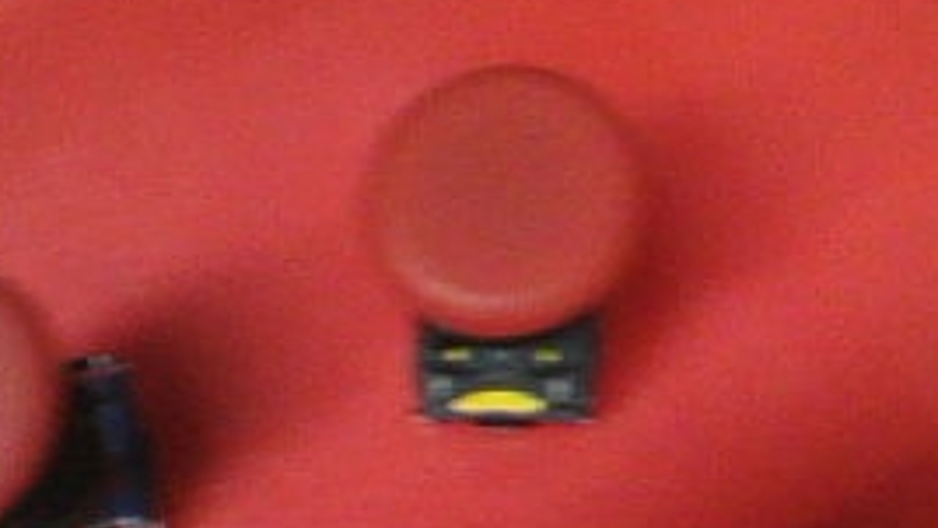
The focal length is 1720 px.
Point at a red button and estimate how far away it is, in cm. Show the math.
Location: (502, 197)
Edge pixels: (387, 261), (628, 141)
Apparent size = √((628 - 387)² + (261 - 141)²) = 269 px
Physical size ≈ 3.7 cm
Depth = focal length · physical size / apparent size = 1720 · 3.7 / 269 = 23.7 cm
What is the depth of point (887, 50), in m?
0.317
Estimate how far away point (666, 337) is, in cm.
30.3
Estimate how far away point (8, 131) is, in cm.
32.6
